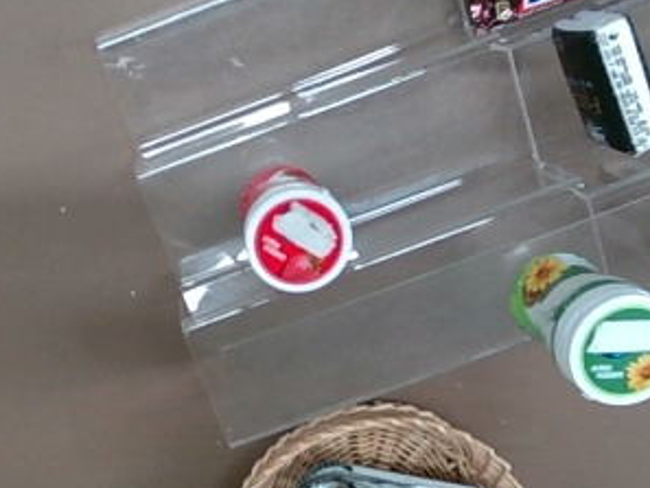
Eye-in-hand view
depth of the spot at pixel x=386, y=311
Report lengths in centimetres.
Around 50.2 centimetres
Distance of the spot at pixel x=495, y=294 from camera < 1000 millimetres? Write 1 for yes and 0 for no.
1
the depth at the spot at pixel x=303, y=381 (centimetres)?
Around 50.6 centimetres
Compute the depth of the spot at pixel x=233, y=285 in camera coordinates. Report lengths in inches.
Around 22.8 inches
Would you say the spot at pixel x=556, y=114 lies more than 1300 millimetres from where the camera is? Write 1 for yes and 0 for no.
0
